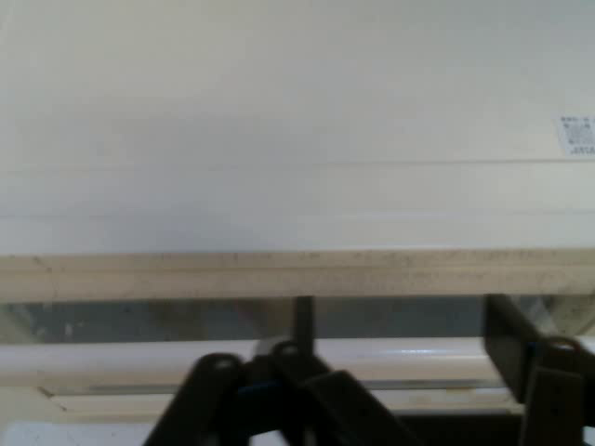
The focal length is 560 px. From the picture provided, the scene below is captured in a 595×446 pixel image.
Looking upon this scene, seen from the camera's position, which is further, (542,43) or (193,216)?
(542,43)

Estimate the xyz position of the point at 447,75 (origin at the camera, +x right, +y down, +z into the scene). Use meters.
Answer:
(0.095, -0.093, 0.360)

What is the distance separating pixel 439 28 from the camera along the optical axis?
0.383 meters

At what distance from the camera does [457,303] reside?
0.346m

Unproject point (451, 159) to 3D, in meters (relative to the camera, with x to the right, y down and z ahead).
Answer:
(0.088, -0.036, 0.325)

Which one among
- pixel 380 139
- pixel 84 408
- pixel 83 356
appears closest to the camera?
pixel 83 356

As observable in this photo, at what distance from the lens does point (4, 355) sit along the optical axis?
28.2 cm

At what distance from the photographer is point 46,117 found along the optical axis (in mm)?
337

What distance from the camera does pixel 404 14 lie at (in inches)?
15.34

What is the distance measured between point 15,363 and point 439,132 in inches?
10.29

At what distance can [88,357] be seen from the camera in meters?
0.277

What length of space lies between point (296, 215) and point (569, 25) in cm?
24.2

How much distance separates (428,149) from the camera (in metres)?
0.329

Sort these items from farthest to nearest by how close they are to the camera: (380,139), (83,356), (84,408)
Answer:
(84,408), (380,139), (83,356)

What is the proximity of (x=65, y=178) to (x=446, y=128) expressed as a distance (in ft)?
0.725

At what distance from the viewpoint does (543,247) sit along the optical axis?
0.296 m

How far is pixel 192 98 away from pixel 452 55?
0.170m

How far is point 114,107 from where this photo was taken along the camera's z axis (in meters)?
0.342

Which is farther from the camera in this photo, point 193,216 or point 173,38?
point 173,38

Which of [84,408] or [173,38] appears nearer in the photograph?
[173,38]

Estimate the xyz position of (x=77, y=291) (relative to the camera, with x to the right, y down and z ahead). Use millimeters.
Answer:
(-123, 39, 316)

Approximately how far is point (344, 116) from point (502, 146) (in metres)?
0.094

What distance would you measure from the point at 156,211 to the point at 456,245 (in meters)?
0.160
